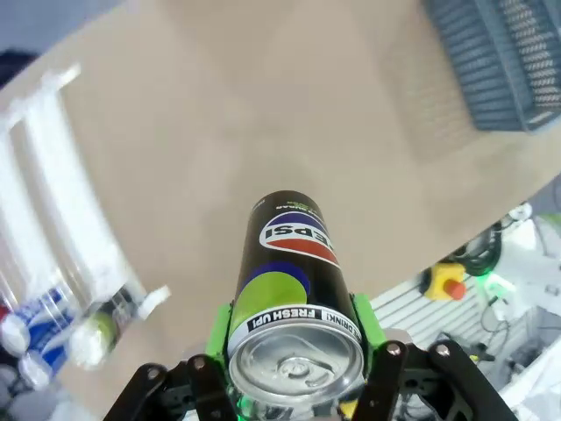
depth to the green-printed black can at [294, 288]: 4.7 in
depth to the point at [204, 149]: 16.3 in
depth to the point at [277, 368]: 4.5 in
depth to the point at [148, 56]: 14.8 in
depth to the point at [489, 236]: 26.2 in
